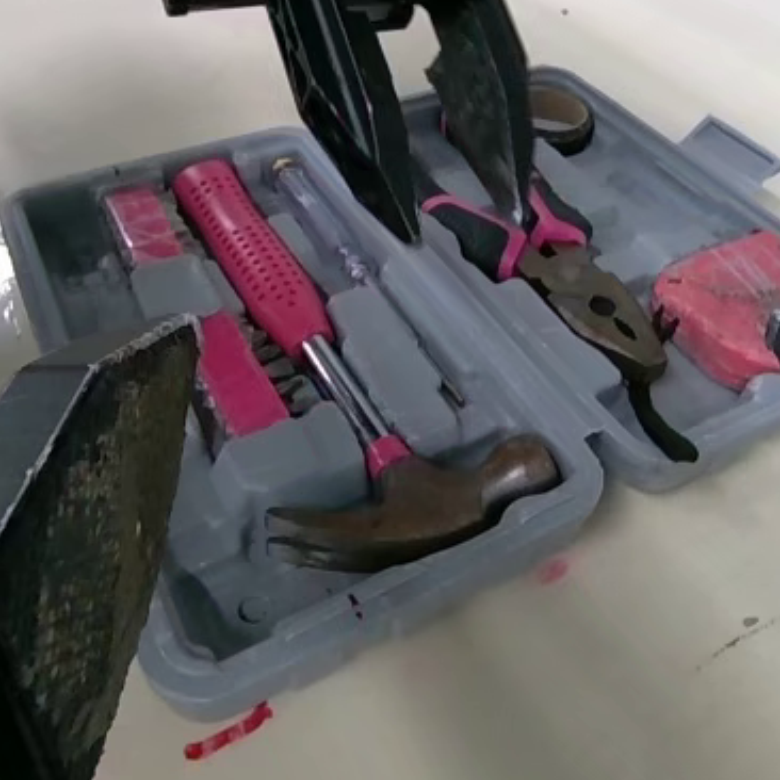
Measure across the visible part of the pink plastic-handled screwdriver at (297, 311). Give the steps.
Actual size ≈ 2.0 cm
Endpoints: (267, 332), (318, 297)
Apparent size = √((318 − 267)² + (332 − 297)²) = 62 px
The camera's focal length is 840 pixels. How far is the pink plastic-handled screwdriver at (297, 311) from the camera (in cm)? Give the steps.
Distance from the camera = focal length × actual size ÷ apparent size = 840 × 2.0 ÷ 62 = 27.1 cm
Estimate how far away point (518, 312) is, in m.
0.261
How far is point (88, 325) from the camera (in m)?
0.260
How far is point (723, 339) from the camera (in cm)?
25.2
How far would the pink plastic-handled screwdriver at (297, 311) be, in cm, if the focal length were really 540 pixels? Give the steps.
Distance from the camera = focal length × actual size ÷ apparent size = 540 × 2.0 ÷ 62 = 17.4 cm
